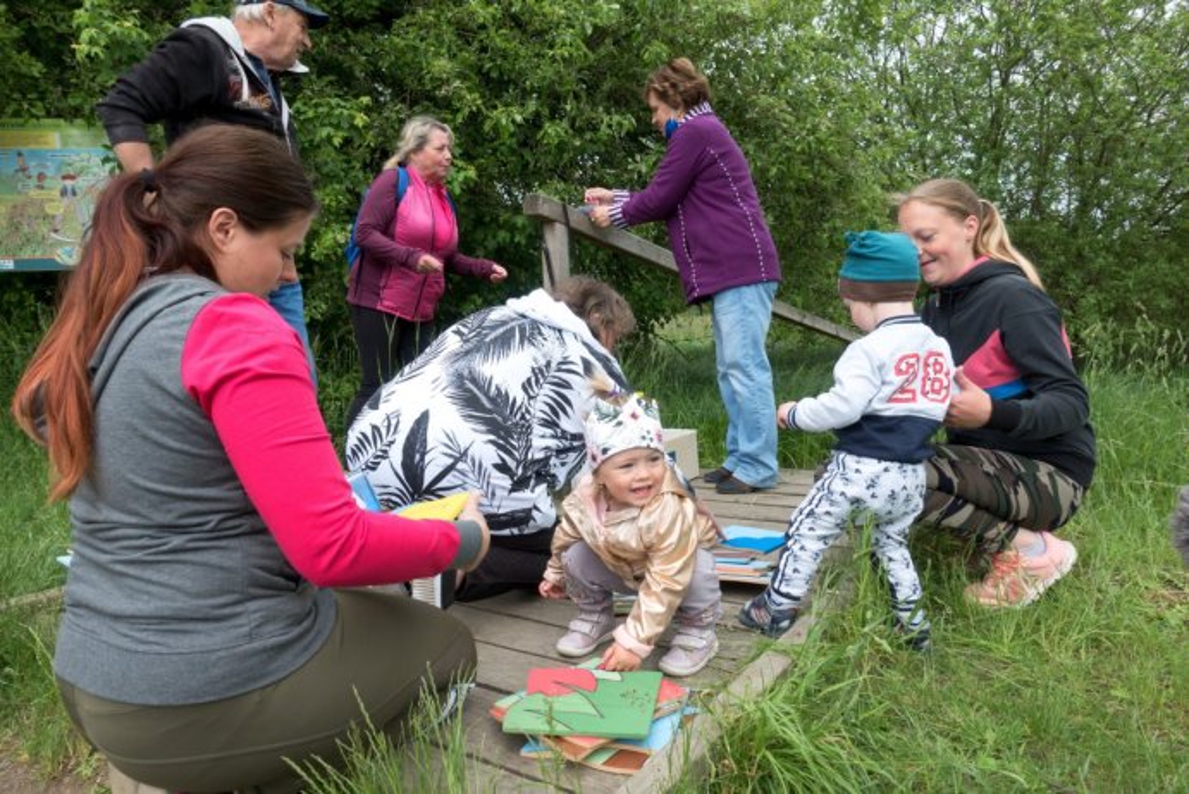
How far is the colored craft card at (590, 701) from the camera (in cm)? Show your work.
Endpoints: (512, 701), (657, 707)
Real span ≈ 32.4 cm
Span in the image = sqrt((657 - 512)^2 + (707 - 701)^2) = 145 px
Focal length ≈ 940 px
Distance from the camera = focal length * real span / span in the image = 940 * 32.4 / 145 = 210.0 cm
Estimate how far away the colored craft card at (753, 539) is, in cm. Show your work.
Endpoints: (724, 535), (784, 544)
Real span ≈ 22.3 cm
Span in the image = sqrt((784 - 724)^2 + (544 - 535)^2) = 61 px
Distance from the camera = focal length * real span / span in the image = 940 * 22.3 / 61 = 343.6 cm
